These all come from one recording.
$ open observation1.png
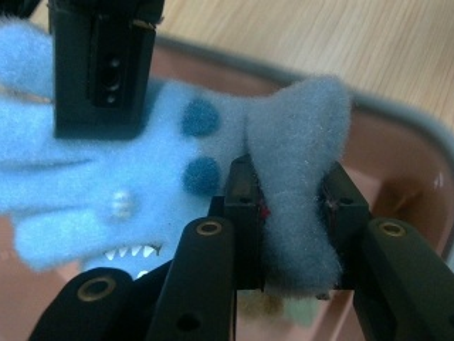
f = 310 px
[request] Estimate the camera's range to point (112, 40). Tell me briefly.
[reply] Point (112, 40) sits about 3.2 inches away.
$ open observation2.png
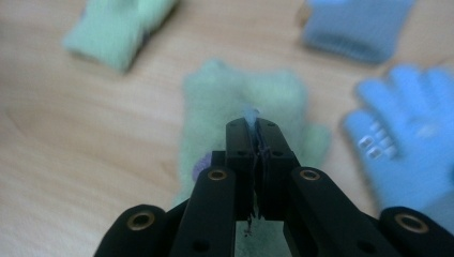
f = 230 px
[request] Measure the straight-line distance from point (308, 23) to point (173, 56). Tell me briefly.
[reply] Roughly 4.0 inches in a straight line.
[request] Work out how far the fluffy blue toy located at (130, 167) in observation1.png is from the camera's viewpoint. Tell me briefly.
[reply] About 4.2 inches from the camera.
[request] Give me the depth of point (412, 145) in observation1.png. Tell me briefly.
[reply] Roughly 5.0 inches from the viewpoint.
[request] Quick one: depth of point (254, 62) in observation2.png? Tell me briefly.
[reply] About 6.6 inches from the camera.
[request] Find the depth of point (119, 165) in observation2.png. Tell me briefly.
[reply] 5.6 inches, roughly.
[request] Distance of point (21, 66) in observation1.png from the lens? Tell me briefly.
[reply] I'd say 3.6 inches.
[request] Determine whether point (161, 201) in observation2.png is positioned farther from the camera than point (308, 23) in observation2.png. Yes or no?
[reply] no
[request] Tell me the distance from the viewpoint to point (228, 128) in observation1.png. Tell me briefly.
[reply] The depth is 3.8 inches.
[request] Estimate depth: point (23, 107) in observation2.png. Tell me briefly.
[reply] About 6.6 inches.
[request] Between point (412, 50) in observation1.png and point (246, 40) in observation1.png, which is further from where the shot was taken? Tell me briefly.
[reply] That would be point (246, 40) in observation1.png.
